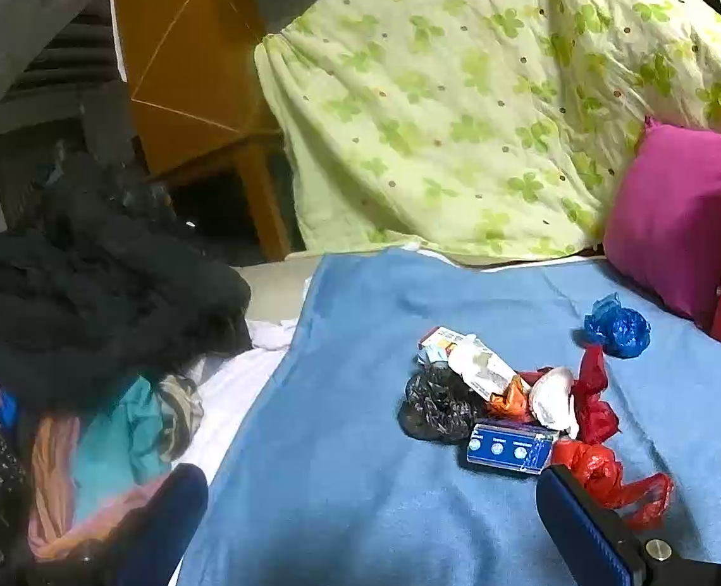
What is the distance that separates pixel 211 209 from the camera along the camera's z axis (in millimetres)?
1086

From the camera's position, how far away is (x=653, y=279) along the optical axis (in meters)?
0.565

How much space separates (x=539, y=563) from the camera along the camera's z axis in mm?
243

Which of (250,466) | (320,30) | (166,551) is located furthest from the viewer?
(320,30)

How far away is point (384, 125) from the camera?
3.449 ft

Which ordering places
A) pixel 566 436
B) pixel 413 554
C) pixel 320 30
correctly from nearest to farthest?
1. pixel 413 554
2. pixel 566 436
3. pixel 320 30

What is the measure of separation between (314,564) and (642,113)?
3.503 ft

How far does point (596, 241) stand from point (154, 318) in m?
1.045

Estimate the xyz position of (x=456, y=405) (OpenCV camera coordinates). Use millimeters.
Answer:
(109, 125, 413)

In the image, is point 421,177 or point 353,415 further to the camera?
point 421,177

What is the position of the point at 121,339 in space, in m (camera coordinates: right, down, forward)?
(-0.394, 0.061, 0.551)

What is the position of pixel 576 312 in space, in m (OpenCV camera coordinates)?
(0.367, 0.022, 0.589)

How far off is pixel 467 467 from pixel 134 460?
44.2cm

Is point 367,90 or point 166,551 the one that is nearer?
point 166,551

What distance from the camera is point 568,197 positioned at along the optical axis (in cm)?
93.9

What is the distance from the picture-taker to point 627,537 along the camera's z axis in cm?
5.7

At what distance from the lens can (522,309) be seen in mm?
644

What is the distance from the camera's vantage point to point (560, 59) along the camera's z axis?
0.857 meters

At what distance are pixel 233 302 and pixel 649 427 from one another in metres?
0.718

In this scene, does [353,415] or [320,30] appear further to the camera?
[320,30]

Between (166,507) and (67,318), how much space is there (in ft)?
1.966

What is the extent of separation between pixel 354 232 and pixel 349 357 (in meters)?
0.616

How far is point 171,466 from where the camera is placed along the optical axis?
0.471 meters
